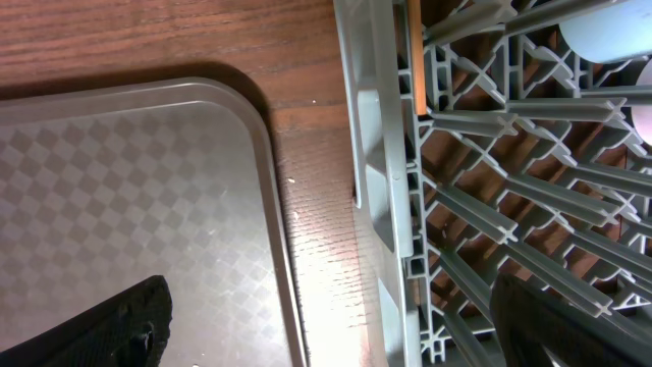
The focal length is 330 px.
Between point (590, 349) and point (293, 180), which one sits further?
point (293, 180)

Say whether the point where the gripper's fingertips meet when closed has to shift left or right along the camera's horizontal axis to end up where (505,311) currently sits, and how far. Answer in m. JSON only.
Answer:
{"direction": "right", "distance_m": 0.049}

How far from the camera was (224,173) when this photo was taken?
0.24 metres

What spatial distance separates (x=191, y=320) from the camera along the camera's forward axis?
26.5 cm

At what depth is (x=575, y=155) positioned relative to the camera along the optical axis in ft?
0.80

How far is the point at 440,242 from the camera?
0.853ft

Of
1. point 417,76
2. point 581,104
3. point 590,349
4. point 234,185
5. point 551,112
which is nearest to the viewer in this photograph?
point 590,349

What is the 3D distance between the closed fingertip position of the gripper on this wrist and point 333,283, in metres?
0.18

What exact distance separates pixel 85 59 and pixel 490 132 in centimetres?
25.3

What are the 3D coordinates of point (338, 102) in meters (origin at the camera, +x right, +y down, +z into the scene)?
(0.011, -0.056, 0.235)

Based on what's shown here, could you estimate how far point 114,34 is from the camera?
0.21 meters

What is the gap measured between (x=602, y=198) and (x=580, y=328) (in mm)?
249

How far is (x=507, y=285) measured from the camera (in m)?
0.09

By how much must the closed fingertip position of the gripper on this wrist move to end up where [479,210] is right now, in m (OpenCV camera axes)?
(0.088, -0.019, 0.089)

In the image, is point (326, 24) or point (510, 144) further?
point (510, 144)

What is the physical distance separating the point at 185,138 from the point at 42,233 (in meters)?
0.13

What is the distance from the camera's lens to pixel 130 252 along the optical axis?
24.8cm

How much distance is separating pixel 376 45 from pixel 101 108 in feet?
0.64

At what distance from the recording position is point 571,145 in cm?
24.6

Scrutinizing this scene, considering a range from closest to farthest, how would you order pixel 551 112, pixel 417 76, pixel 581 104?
1. pixel 581 104
2. pixel 551 112
3. pixel 417 76

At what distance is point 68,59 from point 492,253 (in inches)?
13.26

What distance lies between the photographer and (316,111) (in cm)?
23.6

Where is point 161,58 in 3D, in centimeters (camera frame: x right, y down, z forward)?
(-10.8, -8.3, 22.0)

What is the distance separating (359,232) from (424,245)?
49 millimetres

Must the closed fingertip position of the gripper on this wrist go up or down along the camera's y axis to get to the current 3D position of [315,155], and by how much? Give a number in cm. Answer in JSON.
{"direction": "up", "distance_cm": 5.4}

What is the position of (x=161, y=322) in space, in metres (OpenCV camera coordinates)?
(-0.045, 0.039, 0.091)

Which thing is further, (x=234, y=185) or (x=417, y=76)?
(x=234, y=185)
